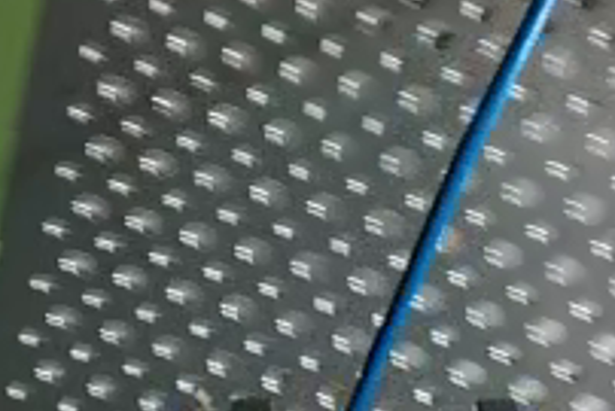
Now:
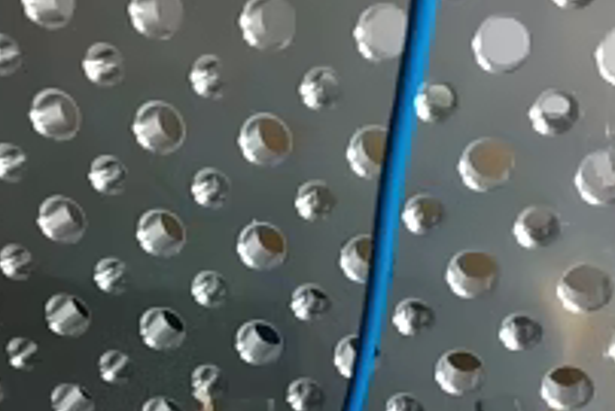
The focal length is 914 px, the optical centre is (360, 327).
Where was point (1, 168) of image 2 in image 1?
out of view
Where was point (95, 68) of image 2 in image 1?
out of view
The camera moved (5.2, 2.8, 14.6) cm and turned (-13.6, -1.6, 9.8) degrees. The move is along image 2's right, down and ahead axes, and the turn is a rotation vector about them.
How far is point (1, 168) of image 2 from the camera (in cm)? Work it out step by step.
Same point in image 1: out of view, so can't triangulate
Depth ≈ 17.7 cm
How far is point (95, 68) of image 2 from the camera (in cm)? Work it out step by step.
Same point in image 1: out of view, so can't triangulate
Depth ≈ 16.7 cm
